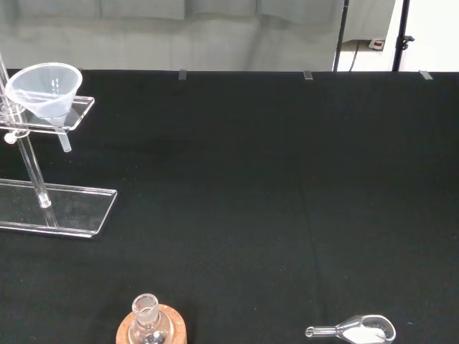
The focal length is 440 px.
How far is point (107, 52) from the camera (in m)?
1.36
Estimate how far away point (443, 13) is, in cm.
135.7
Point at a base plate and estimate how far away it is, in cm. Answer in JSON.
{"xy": [79, 211], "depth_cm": 69.0}
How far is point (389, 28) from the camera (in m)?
1.40
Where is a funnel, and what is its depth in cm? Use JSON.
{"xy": [44, 87], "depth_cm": 57.4}
